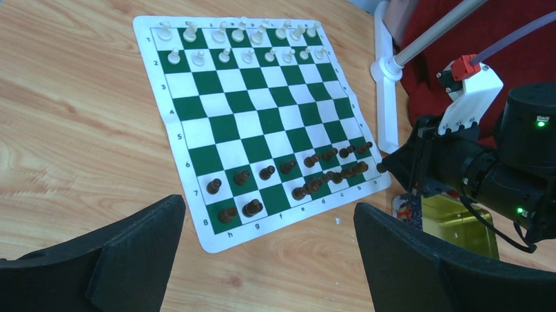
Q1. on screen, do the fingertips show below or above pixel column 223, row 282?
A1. above

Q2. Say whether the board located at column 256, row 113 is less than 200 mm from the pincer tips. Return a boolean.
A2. false

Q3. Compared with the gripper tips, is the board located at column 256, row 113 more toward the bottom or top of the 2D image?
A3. top

